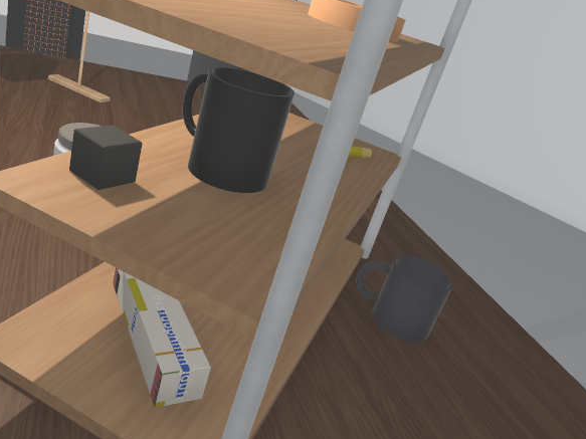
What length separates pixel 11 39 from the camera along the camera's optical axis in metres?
2.034

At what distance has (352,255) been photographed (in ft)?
2.673

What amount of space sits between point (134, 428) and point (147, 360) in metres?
0.061

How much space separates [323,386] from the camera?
0.566 meters

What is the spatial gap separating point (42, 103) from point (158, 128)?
23.06 inches

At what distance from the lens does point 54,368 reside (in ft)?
1.521

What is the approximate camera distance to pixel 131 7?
0.296 m

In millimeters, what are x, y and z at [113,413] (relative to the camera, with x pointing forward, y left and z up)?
(442, 152, -163)

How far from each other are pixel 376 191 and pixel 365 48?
1.242 feet

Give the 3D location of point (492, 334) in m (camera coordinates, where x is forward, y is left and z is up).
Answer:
(0.760, -0.284, -0.162)

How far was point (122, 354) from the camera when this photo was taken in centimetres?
50.1

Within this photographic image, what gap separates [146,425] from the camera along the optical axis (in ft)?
1.448

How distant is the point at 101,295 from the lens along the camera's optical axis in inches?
22.20

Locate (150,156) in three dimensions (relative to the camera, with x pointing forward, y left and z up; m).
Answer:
(0.517, 0.144, 0.064)

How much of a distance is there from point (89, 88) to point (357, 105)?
3.491 feet

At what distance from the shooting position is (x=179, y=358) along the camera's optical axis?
46.3 cm

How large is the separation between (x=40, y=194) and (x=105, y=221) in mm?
58
